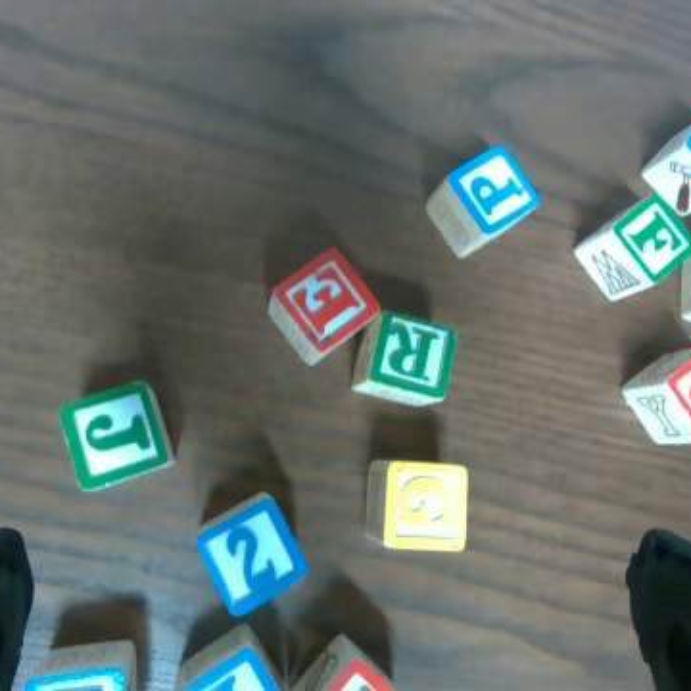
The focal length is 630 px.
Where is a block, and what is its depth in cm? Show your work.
Pixel: (484, 198)
Edges: (438, 230), (523, 171)
Apparent span = √((523 - 438)² + (230 - 171)²) = 103 px
Real span ≈ 4.1 cm
Depth = focal length × real span / apparent span = 630 × 4.1 / 103 = 25.1 cm
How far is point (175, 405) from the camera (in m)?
0.244
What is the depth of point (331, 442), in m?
0.252
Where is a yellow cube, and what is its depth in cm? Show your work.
Pixel: (417, 490)
Edges: (366, 503), (466, 508)
Apparent span = √((466 - 366)² + (508 - 503)²) = 100 px
Real span ≈ 3.7 cm
Depth = focal length × real span / apparent span = 630 × 3.7 / 100 = 23.3 cm
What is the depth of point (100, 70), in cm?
26.3
